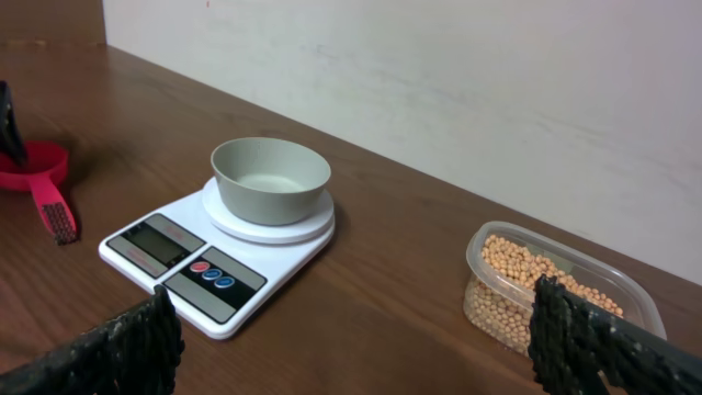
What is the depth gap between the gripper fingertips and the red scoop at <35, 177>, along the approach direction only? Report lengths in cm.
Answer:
Around 26 cm.
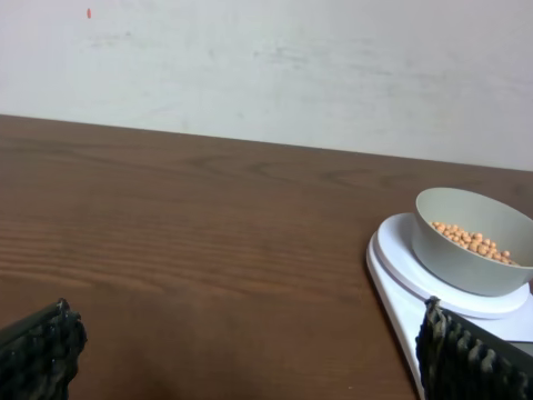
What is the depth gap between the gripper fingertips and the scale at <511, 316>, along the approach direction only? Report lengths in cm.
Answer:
Around 17 cm.
